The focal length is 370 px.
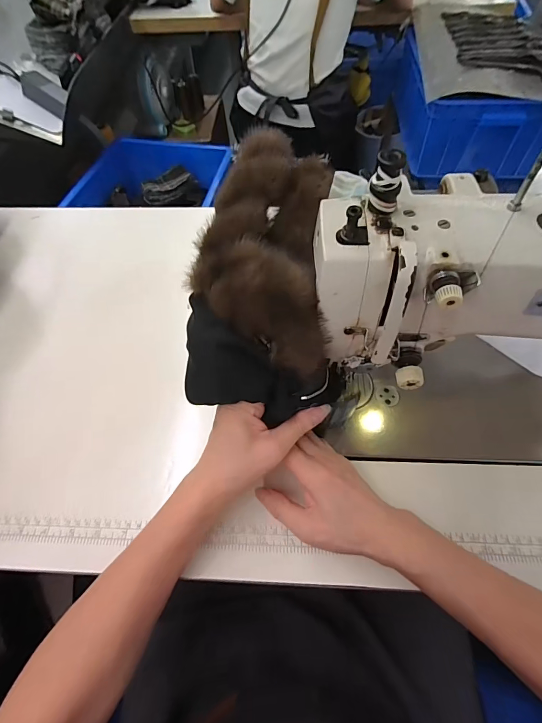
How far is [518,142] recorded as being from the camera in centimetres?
96.0

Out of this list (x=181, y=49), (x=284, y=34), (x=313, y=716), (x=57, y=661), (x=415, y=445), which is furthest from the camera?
(x=181, y=49)

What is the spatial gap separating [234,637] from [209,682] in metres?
0.044

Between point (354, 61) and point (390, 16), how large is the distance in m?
0.212

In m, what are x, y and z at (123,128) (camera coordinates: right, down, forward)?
(-0.649, -1.022, 1.631)

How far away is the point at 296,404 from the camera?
328mm

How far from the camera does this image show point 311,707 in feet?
1.209

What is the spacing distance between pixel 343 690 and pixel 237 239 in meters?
0.450

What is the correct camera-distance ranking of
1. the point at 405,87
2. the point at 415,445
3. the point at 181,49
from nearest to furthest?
the point at 415,445
the point at 405,87
the point at 181,49

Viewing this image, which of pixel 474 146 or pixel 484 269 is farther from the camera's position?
pixel 474 146

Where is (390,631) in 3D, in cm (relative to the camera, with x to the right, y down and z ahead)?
(13.1, 29.9, 41.6)

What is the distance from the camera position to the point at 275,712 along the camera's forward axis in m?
0.370

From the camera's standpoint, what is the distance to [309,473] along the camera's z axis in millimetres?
318

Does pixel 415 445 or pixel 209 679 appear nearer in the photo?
pixel 209 679

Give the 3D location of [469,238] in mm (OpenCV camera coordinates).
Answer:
(126, -79, 240)

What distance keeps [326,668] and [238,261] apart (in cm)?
41.7

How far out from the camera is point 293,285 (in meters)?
0.269

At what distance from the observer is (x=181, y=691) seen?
0.381 metres

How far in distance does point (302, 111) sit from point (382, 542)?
1.157m

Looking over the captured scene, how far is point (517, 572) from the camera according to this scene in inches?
12.93

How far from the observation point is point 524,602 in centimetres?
27.8

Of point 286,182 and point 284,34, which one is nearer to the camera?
point 286,182

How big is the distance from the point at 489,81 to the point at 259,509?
106.9cm
